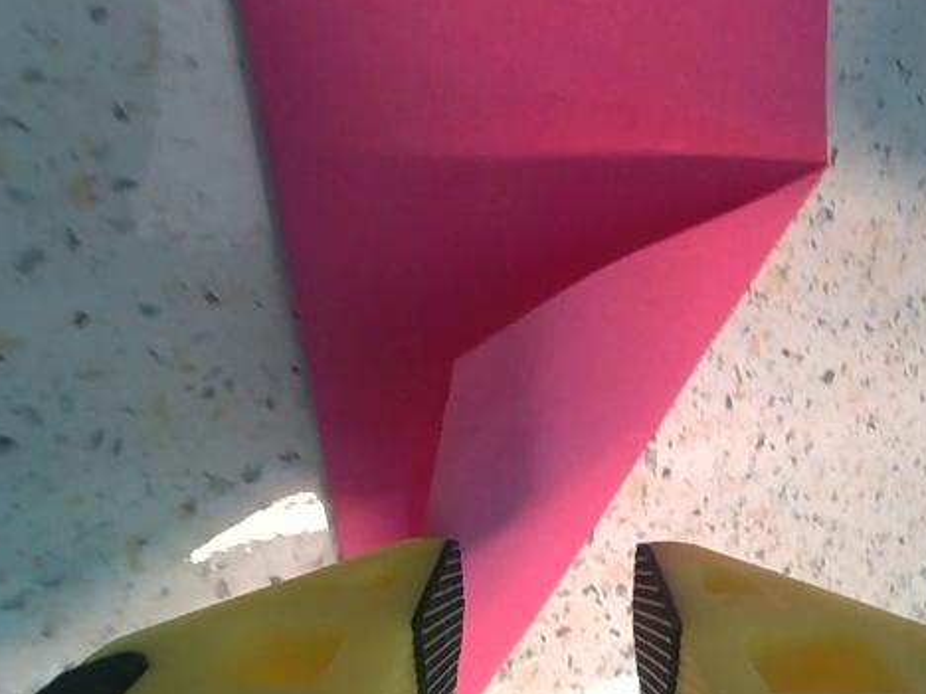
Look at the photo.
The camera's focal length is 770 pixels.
1. Across and up/down, how far is the paper at <535, 38> from where the TCP is pointing?
0.1 inches to the left and 2.2 inches up
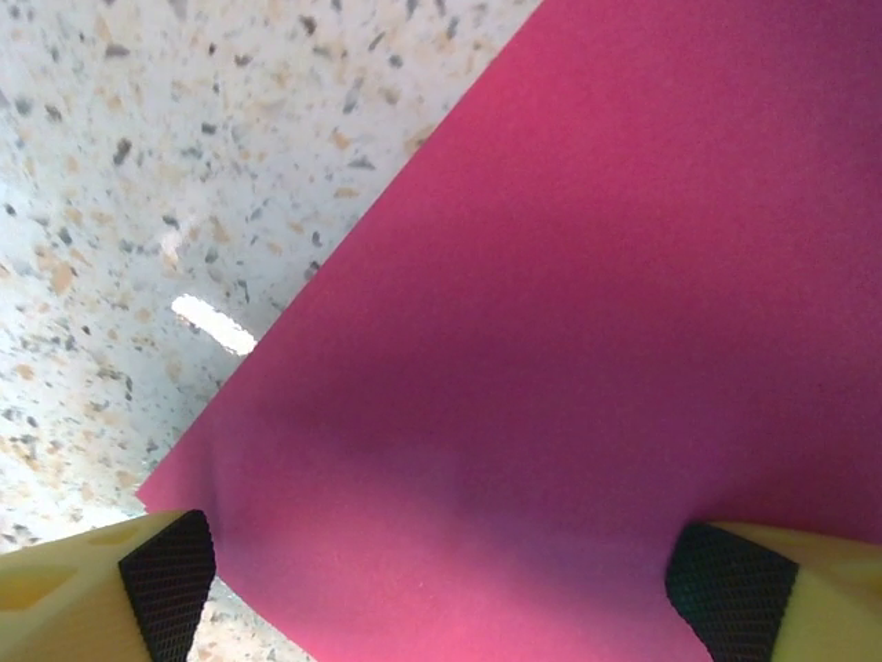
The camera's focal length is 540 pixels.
2. Across and up/down, how far is the pink paper at <593, 334> from where the TCP is pointing?
0.8 inches to the right and 1.4 inches up
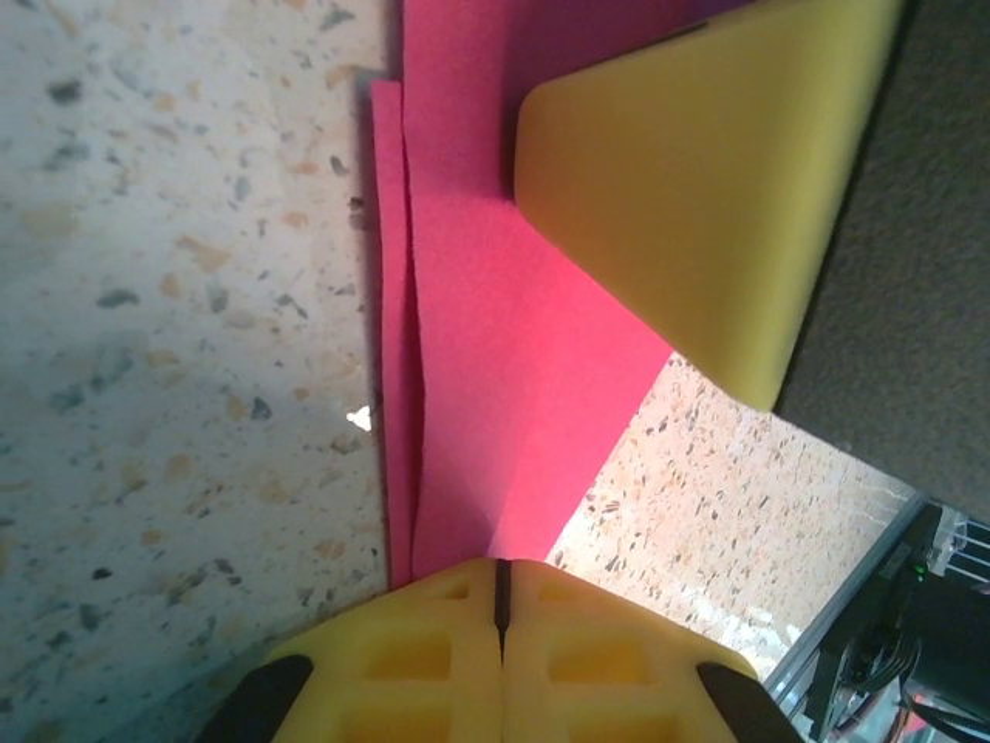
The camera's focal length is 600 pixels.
3. Across and up/down, how far is the pink paper at <399, 325> from where the TCP is pointing?
0.5 inches to the left and 1.8 inches up
